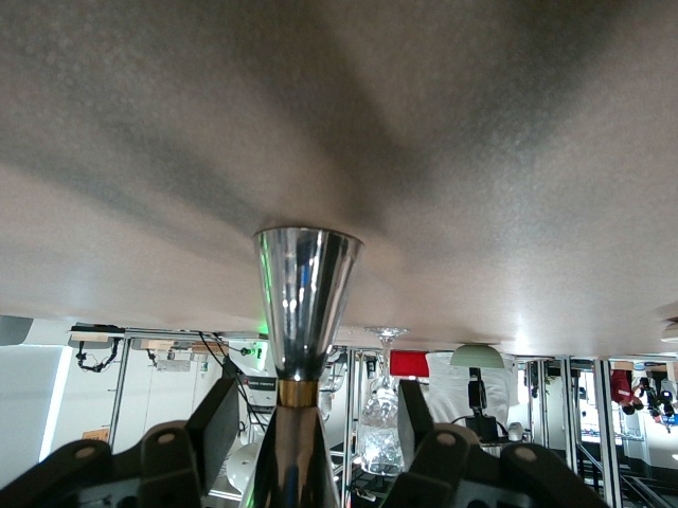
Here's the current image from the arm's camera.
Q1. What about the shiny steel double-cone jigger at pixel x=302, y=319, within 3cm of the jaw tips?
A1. no

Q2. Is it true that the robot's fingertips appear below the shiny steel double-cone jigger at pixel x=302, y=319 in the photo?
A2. yes

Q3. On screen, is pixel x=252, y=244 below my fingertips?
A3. no

